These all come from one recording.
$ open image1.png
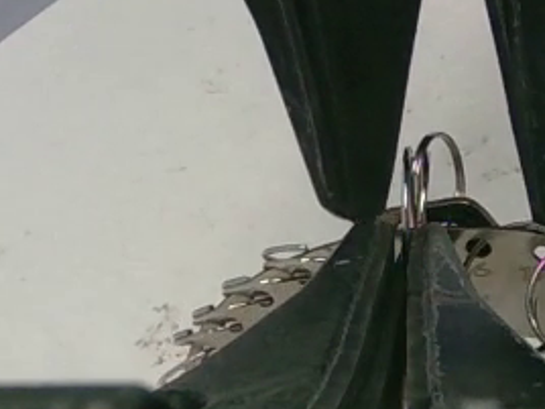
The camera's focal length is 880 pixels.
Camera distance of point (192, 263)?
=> 474 millimetres
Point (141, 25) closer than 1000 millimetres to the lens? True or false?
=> True
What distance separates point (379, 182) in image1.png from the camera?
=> 170 millimetres
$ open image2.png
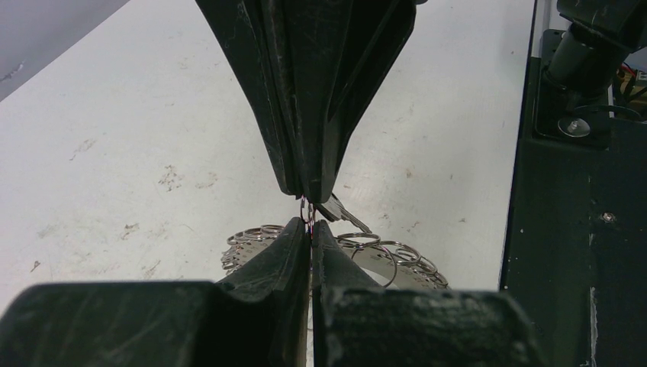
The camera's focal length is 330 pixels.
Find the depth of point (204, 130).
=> 412 millimetres
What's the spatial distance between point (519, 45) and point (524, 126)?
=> 156 millimetres
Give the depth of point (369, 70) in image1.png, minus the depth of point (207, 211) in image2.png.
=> -176 millimetres
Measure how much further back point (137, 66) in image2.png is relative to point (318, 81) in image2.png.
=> 419 millimetres
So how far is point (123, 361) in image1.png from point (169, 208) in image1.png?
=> 107 millimetres
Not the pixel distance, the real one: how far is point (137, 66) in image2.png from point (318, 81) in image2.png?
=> 532 millimetres
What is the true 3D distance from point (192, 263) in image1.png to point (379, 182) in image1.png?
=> 312 millimetres
